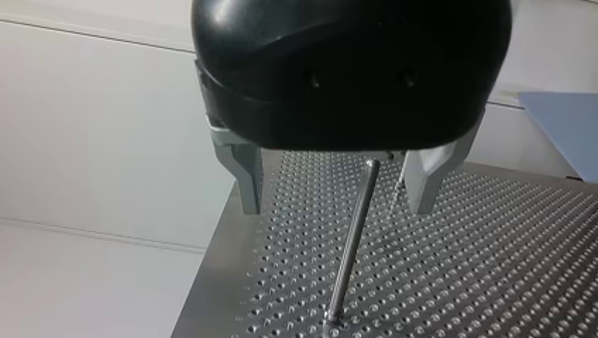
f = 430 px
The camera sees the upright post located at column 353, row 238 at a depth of 13.8in.
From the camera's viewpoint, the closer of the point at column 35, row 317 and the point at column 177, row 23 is the point at column 35, row 317.
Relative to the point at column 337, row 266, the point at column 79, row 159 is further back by 35.4in.
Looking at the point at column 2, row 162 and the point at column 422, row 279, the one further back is the point at column 2, row 162.
